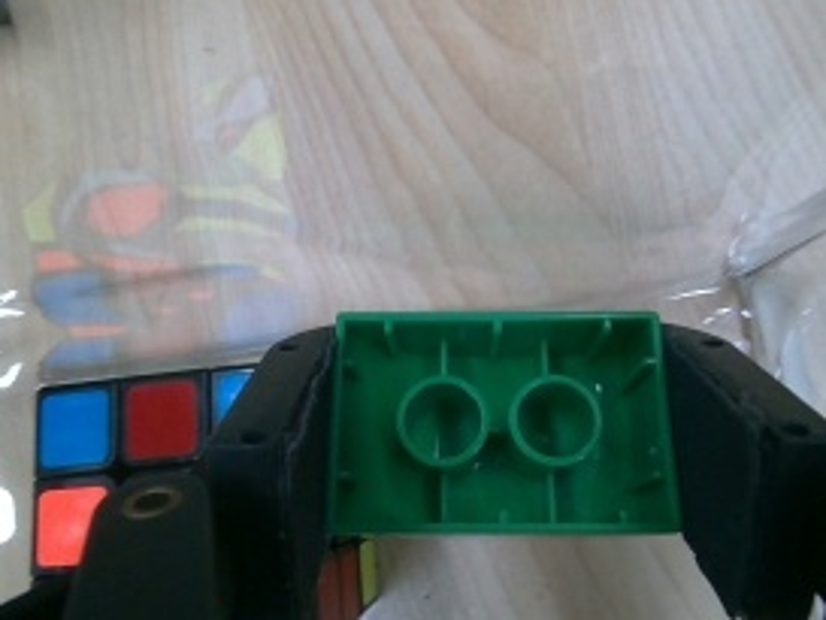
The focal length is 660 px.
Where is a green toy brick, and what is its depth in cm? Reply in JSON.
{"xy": [497, 421], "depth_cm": 9.8}
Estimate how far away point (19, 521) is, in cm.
18.1
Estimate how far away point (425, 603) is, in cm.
16.8
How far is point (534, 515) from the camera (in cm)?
9.3
